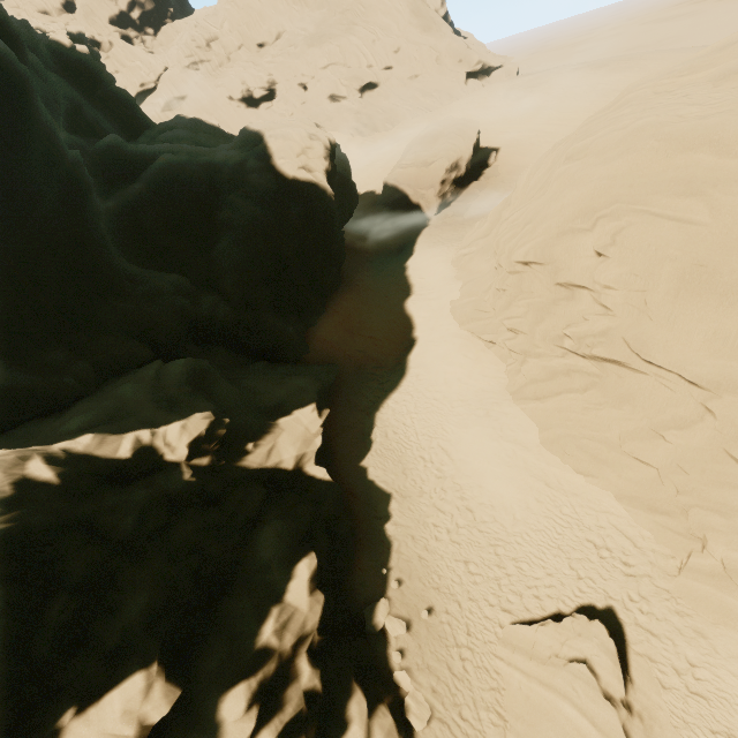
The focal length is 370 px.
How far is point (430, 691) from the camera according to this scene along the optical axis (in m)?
11.2

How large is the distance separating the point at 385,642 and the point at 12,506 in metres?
11.3

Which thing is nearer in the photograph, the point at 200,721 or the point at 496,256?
the point at 200,721

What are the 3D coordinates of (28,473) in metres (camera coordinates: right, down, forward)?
(-9.21, 2.82, 9.98)

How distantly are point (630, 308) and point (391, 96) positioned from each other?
54.1 metres

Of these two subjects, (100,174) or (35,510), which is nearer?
(35,510)

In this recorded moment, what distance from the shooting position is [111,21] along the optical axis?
59094mm

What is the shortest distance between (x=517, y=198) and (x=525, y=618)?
19.8 m

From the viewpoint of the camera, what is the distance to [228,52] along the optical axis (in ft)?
189

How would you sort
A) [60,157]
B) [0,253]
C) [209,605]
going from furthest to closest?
[60,157] → [0,253] → [209,605]

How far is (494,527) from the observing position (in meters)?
14.9

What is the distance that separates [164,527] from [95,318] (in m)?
13.0

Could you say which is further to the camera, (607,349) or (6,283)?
(6,283)

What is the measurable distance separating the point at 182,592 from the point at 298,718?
4.35 metres

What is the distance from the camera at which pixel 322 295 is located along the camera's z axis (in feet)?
88.1

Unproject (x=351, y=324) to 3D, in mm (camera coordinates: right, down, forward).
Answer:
(-1256, -3121, 25938)

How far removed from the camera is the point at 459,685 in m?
11.3

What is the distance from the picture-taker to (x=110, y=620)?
880 cm

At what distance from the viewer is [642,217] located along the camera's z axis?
435 inches

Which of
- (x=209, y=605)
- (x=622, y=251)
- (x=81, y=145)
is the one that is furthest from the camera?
(x=81, y=145)

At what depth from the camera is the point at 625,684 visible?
1009 cm

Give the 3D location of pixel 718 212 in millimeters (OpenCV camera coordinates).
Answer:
(9625, -4297, 10148)

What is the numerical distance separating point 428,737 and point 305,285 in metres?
23.6
